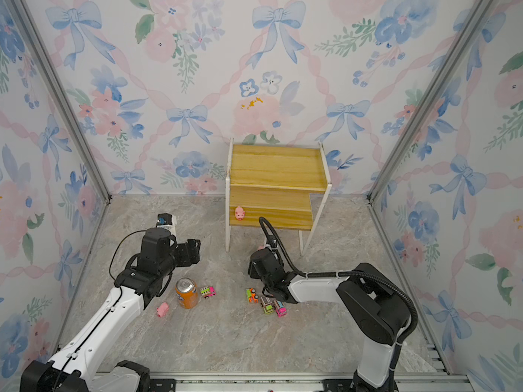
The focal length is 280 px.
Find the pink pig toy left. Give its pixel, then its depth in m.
(163, 308), 0.891 m
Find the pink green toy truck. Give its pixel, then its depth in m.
(209, 291), 0.918 m
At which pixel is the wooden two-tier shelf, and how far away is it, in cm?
(271, 186), 79.8 cm
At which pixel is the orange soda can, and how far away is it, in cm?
(186, 291), 83.4 cm
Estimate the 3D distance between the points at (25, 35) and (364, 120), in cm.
107.5
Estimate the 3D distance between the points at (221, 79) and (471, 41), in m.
0.703
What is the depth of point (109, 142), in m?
1.056
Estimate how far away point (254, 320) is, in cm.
89.0
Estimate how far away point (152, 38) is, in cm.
80.0
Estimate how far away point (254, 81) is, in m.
0.899
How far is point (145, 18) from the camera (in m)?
0.764
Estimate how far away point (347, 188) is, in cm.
123.9
